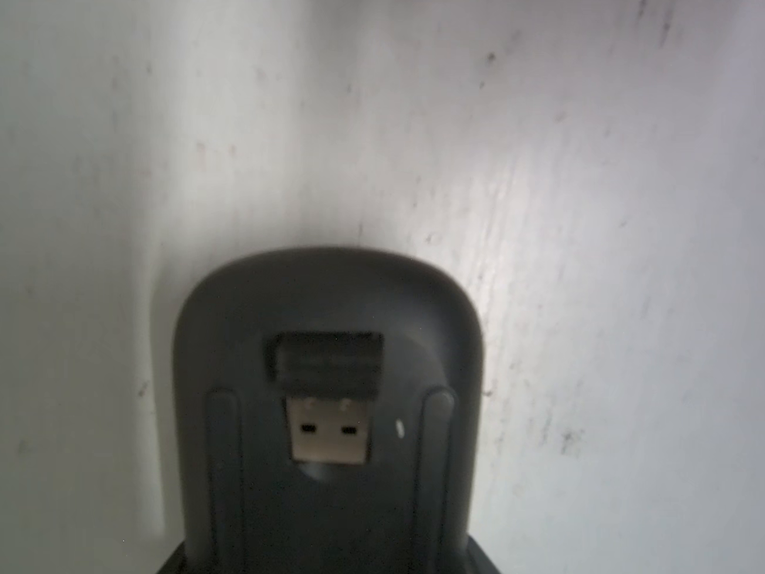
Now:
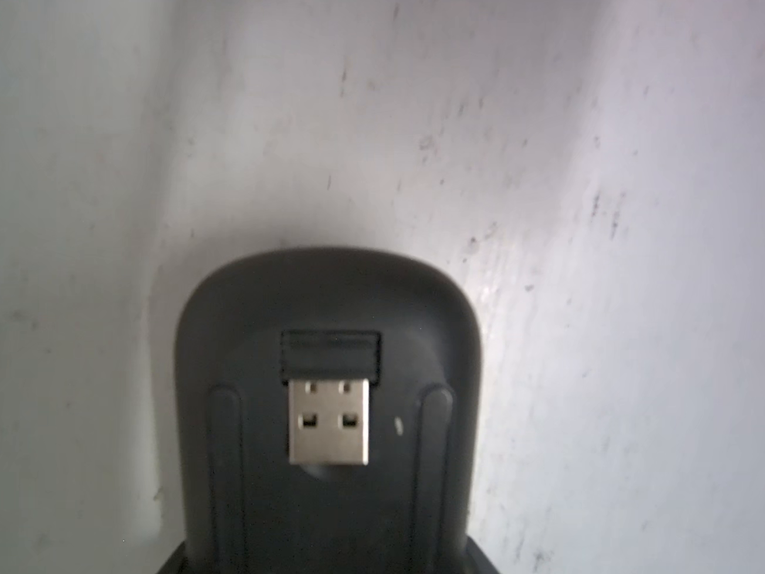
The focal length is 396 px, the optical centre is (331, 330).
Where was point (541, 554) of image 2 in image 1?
[570, 435]
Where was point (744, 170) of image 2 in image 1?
out of view
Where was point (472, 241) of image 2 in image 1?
[491, 51]
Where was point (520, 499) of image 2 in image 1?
[547, 373]
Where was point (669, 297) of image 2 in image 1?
[730, 115]
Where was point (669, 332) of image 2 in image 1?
[728, 161]
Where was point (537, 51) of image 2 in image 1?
out of view
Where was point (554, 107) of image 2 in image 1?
out of view
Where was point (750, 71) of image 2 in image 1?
out of view
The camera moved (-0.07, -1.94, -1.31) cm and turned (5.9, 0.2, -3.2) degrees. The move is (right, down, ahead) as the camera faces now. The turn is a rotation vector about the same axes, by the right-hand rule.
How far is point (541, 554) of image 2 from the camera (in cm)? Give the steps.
Match in image 1: (570, 435)
Lens distortion: small, but non-square pixels can throw off triangulation
Depth ≈ 10.3 cm
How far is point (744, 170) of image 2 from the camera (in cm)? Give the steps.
Match in image 1: out of view, so can't triangulate
Depth ≈ 9.0 cm
